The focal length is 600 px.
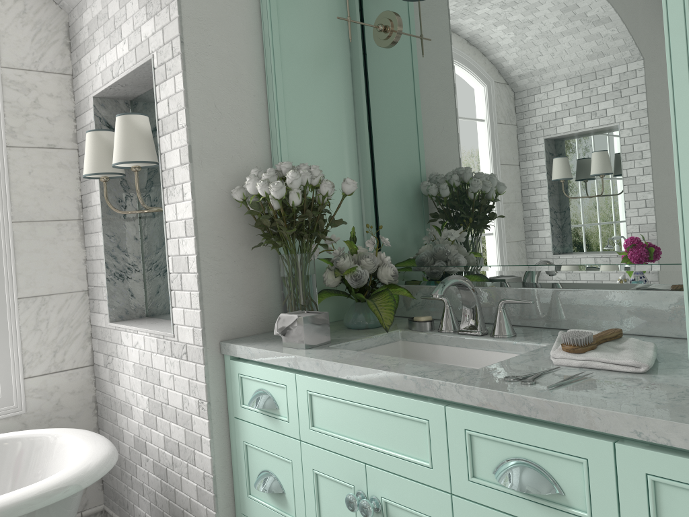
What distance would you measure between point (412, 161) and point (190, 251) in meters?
0.94

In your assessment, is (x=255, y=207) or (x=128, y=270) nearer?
(x=255, y=207)

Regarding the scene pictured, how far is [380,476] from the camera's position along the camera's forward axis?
160cm

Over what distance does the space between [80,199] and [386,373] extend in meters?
2.18

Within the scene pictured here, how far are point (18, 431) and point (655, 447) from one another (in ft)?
8.25

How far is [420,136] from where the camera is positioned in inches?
93.5

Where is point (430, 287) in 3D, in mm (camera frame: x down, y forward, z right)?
(212, 2359, 339)

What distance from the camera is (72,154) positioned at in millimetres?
3055

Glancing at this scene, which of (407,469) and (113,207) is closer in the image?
(407,469)

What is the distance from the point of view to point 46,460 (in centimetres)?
247

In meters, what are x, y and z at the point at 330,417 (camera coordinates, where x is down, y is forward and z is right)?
(0.54, 1.76, -0.04)

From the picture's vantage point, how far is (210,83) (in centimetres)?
224

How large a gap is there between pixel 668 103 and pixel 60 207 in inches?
106

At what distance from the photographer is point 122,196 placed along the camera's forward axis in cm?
293

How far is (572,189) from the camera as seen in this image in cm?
191

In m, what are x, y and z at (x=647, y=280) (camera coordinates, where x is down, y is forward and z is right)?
(0.14, 1.73, 0.88)

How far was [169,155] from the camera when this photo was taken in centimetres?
228

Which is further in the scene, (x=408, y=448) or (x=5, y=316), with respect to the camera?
(x=5, y=316)

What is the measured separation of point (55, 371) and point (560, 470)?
101 inches

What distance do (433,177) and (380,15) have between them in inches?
28.8

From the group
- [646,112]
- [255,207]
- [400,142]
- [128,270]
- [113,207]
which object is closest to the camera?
[646,112]

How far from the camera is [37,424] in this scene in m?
2.89

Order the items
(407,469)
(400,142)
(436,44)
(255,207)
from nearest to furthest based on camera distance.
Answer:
(407,469)
(255,207)
(436,44)
(400,142)
